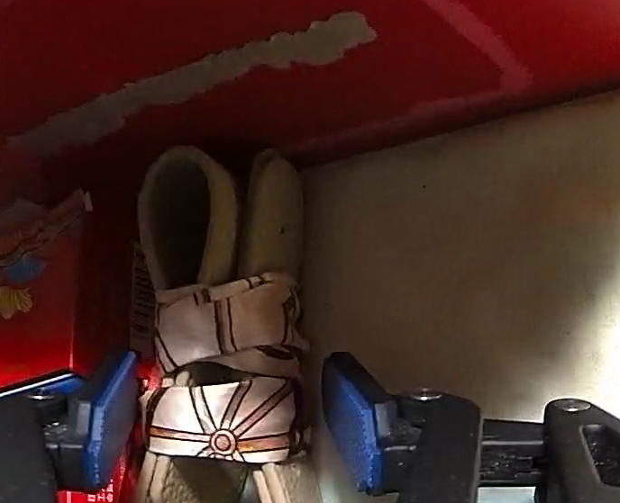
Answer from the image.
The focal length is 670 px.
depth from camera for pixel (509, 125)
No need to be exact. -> 7 in, roughly.
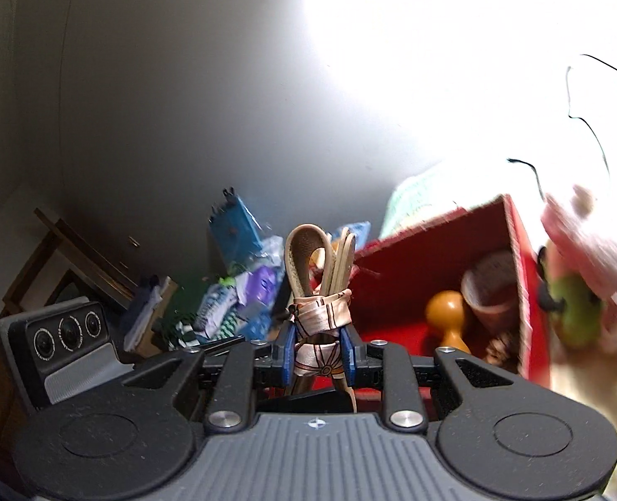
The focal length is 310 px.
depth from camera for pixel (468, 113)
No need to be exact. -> 21 in, roughly.
